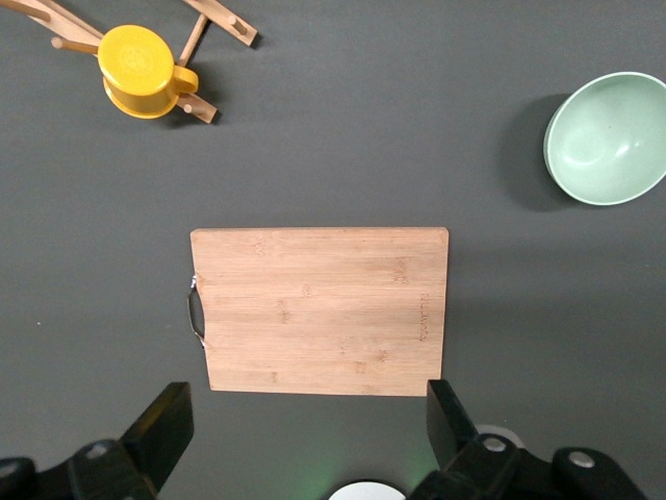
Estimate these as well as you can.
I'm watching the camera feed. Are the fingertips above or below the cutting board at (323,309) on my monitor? below
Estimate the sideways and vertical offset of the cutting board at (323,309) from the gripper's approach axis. 8 mm left and 44 mm down
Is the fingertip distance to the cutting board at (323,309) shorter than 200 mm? nope
